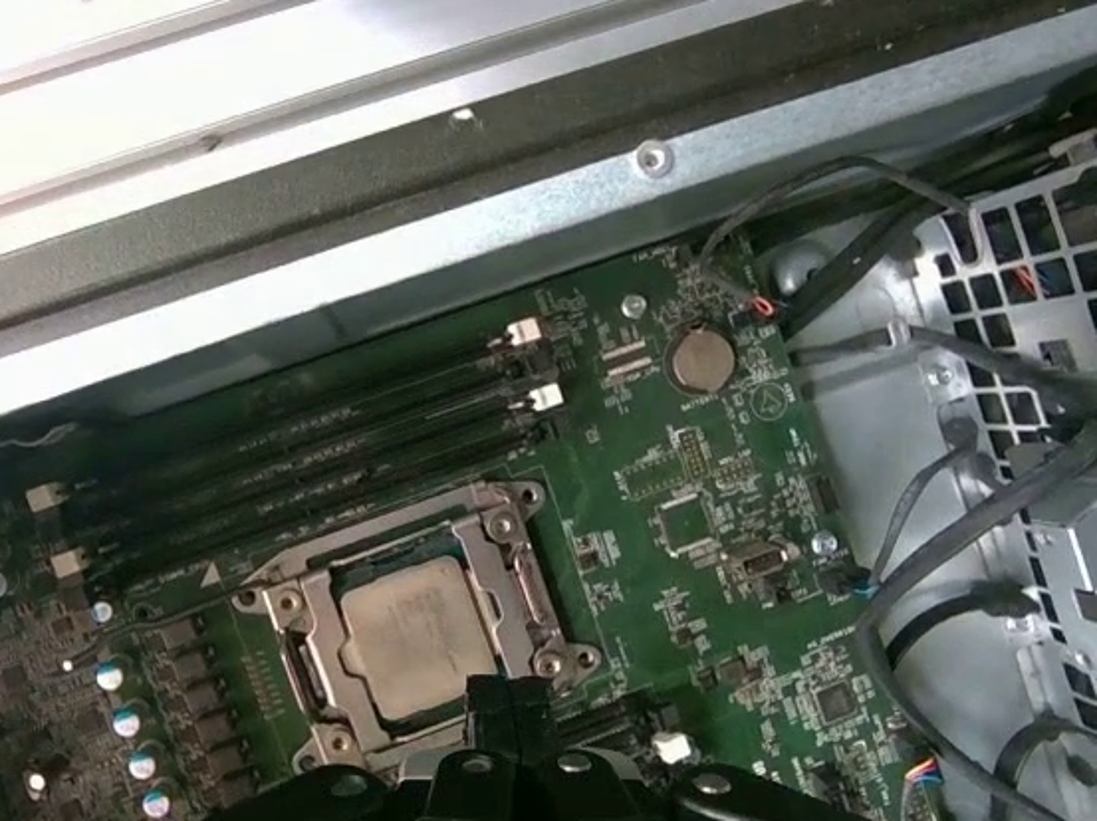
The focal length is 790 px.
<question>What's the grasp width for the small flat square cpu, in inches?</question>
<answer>1.7</answer>
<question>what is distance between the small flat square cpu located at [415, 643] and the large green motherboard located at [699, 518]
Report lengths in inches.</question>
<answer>3.9</answer>
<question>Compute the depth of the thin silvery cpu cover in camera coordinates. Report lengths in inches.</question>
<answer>9.4</answer>
